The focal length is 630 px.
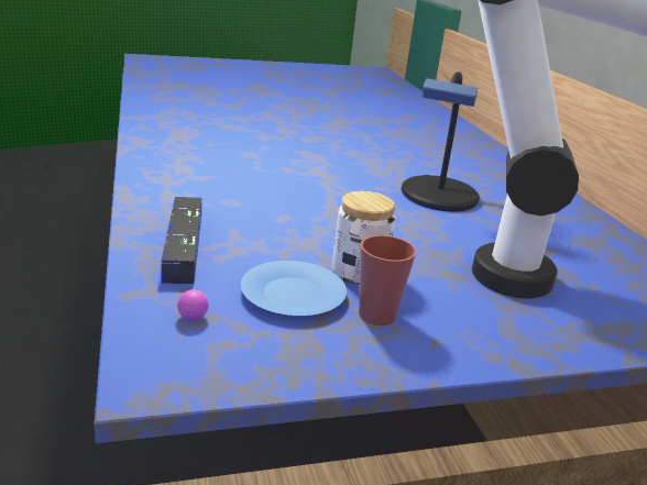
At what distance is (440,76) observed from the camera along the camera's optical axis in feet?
6.718

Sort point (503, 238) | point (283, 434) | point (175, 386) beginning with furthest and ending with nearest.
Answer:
point (283, 434), point (503, 238), point (175, 386)

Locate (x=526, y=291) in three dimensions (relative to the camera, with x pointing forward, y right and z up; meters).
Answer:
(0.954, 0.308, -0.075)

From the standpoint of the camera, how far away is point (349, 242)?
3.027 ft

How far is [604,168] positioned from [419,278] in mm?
594

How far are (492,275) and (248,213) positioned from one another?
443mm

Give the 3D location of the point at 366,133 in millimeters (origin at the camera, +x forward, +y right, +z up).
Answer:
(1662, 115, 286)

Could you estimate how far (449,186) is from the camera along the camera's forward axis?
1.318 m

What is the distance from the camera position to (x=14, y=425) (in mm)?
1704

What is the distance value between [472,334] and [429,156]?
2.495ft

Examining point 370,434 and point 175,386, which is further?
point 370,434

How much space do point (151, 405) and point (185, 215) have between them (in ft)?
1.340

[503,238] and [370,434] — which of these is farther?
[370,434]

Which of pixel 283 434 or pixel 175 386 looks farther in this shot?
pixel 283 434

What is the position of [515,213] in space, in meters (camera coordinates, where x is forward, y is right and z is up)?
(0.940, 0.287, 0.043)

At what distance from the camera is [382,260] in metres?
0.802

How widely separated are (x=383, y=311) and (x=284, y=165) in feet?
2.035

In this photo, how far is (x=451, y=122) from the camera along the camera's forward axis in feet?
4.013

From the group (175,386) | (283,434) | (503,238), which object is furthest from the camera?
(283,434)

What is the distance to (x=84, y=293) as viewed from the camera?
2305 mm

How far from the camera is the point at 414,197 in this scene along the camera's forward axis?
1.255m

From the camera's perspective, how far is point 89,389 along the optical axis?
1.854 metres

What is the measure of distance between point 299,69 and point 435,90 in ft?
4.248
